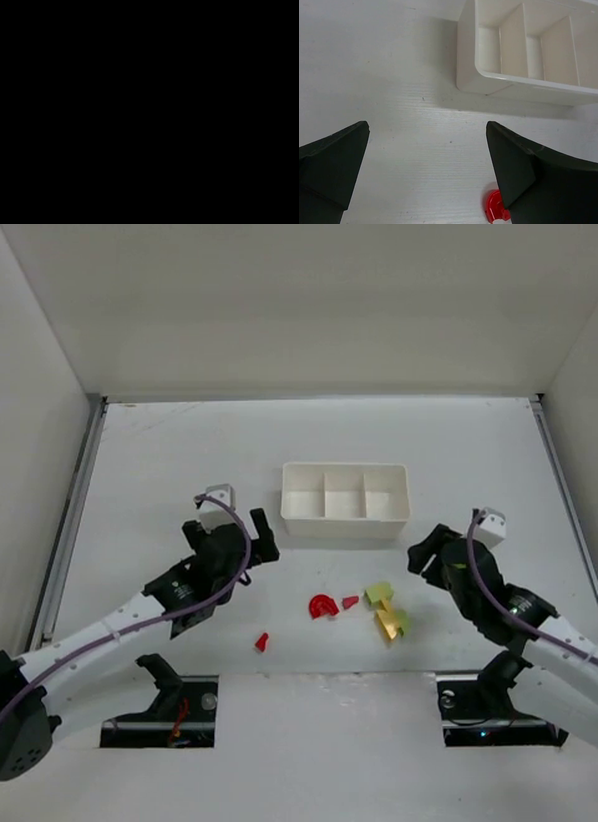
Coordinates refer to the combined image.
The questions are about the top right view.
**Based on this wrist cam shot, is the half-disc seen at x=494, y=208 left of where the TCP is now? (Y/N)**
N.

